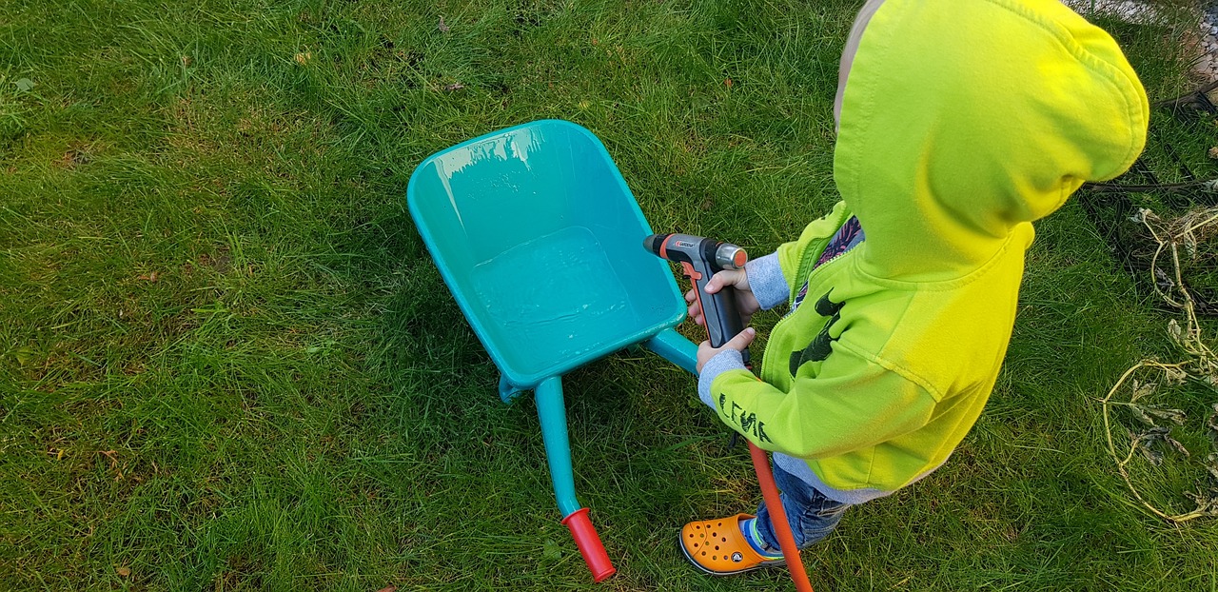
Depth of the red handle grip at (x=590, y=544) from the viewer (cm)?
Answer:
107.7 cm, roughly.
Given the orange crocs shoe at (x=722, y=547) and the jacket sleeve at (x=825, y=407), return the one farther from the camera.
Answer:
The orange crocs shoe is farther.
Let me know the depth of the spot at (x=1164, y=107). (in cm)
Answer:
Depth: 180.9 cm.
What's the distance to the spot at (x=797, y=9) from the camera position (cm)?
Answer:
The depth is 183.7 cm.
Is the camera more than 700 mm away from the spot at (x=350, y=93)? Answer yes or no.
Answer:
Yes.
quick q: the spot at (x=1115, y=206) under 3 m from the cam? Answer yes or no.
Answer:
Yes.
